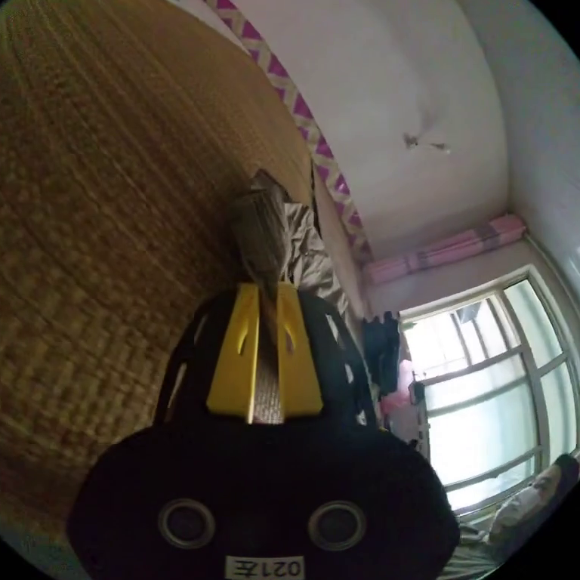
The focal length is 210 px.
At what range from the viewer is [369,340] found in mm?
1109

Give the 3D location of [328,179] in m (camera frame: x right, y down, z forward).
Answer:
(0.389, -1.052, 1.866)

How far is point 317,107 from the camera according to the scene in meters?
1.353

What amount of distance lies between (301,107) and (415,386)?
2.603m

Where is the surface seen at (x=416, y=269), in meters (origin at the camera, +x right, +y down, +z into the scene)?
(1.497, -0.222, 2.276)

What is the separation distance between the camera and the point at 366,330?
45.92 inches

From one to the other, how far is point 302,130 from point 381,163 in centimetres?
80.1

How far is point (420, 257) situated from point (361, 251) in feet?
2.353

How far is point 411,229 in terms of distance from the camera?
2.240 m

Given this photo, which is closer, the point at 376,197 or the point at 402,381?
the point at 402,381

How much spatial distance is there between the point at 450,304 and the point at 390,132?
1860 millimetres

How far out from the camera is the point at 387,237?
7.753 feet

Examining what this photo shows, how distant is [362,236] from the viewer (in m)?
2.381

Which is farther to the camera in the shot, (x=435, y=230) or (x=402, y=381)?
(x=435, y=230)

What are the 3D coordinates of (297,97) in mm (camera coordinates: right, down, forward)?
(99, -1522, 1278)

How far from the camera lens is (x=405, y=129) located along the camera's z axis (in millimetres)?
1416

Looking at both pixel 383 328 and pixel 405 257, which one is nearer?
pixel 383 328

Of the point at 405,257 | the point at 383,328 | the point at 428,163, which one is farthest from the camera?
the point at 405,257

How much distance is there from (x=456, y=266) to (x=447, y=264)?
0.116 metres

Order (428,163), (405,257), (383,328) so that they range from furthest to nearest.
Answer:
1. (405,257)
2. (428,163)
3. (383,328)

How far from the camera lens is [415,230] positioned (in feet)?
7.359

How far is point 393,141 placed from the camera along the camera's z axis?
60.07 inches

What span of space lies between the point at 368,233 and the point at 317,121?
1349mm
